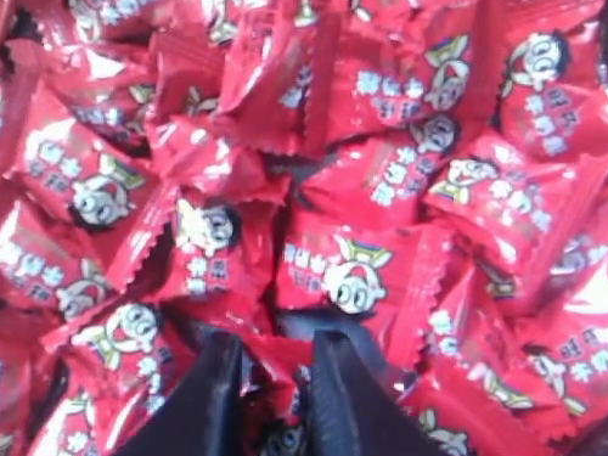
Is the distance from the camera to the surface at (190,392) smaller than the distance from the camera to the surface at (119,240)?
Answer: yes
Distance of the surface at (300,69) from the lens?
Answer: 11.8 cm
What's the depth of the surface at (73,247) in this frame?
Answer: 12.9 cm
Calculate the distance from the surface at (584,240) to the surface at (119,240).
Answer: 9.6 cm
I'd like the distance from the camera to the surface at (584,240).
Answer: 12.4 cm
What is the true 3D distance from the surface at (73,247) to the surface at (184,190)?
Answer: 3.0 cm
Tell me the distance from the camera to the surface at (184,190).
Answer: 12.0 cm
